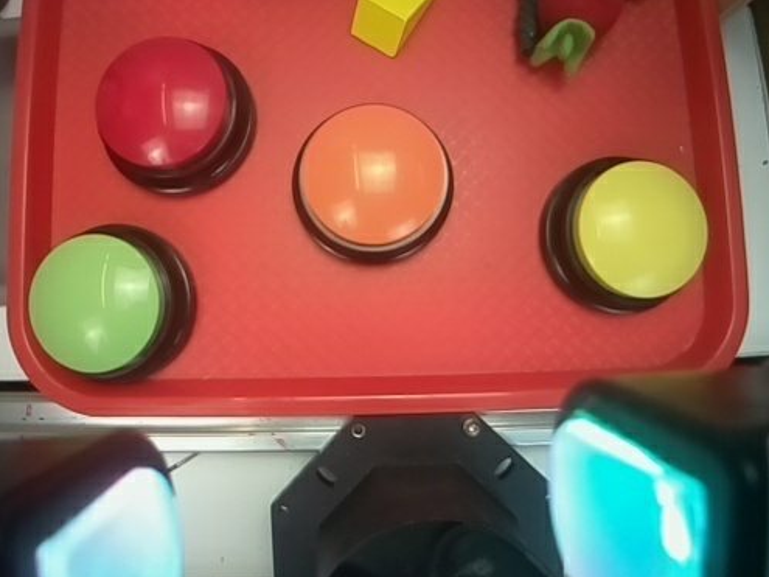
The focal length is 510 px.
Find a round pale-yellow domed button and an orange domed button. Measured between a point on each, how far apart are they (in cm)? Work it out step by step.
Round pale-yellow domed button: pixel (639, 230), depth: about 25.8 cm
Orange domed button: pixel (370, 178), depth: about 25.6 cm
Difference across the image: about 14.0 cm
Depth difference = 25.8 - 25.6 = 0.2 cm
Total distance = sqrt(difference across the image^2 + depth difference^2) = sqrt(14.0^2 + 0.2^2) = 14.0 cm
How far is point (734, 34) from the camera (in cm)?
30.3
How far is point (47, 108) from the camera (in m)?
0.285
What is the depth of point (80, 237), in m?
0.249
